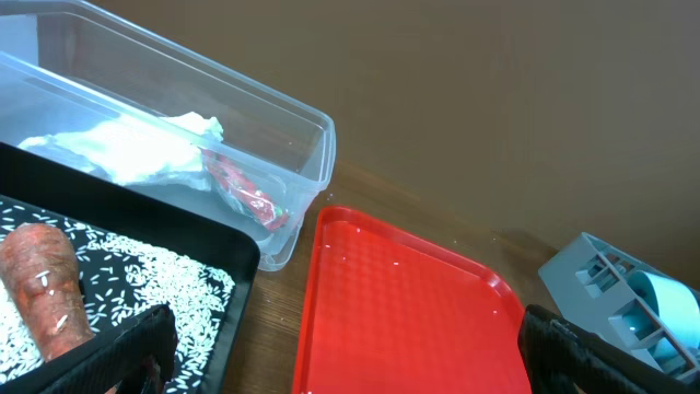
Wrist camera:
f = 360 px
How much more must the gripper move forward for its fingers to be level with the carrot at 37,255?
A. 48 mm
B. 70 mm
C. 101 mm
C
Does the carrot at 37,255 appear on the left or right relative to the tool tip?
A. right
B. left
B
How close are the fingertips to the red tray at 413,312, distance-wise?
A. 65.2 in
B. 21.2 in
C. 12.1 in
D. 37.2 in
C
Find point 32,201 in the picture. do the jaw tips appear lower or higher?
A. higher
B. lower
B
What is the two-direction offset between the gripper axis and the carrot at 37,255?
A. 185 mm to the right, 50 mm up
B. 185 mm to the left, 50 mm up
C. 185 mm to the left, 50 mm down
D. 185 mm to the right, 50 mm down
C
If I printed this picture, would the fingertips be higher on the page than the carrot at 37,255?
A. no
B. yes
A
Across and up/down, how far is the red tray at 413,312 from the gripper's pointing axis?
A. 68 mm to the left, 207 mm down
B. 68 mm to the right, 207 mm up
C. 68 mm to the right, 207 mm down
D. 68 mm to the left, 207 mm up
C
